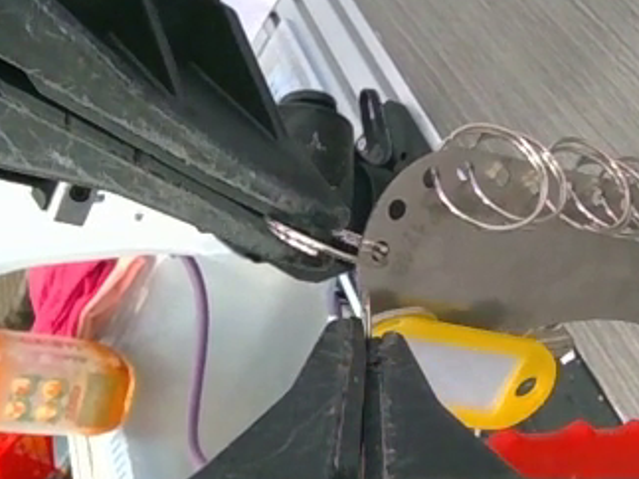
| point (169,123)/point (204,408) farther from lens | point (204,408) |
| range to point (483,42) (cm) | 52.7 |
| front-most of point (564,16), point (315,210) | point (315,210) |
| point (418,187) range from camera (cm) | 16.3 |
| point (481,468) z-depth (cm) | 8.4 |
